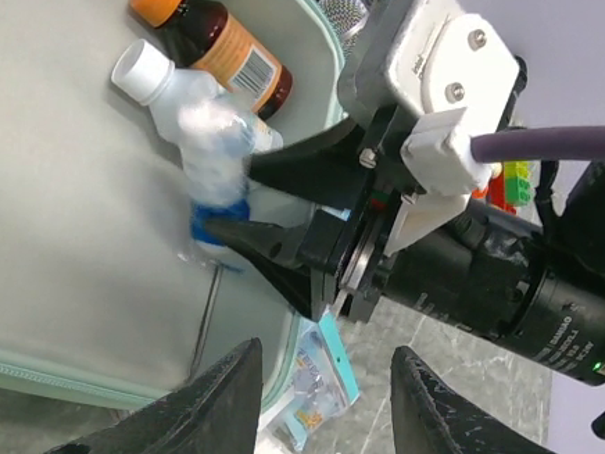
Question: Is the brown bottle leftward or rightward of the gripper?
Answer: Left.

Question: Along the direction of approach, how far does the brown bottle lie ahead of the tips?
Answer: 22.9 cm.

